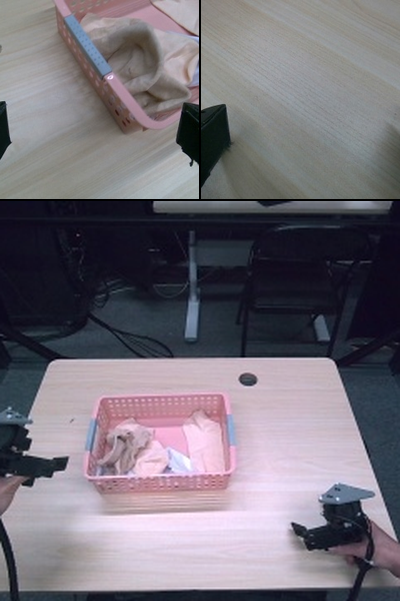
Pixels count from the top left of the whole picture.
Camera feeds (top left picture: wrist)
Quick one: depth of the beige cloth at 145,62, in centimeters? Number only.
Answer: 21
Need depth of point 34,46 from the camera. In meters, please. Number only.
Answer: 0.26
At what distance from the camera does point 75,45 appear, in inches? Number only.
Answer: 9
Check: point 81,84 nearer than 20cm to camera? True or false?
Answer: False
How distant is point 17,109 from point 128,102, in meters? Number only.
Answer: 0.15
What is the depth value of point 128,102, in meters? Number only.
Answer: 0.16
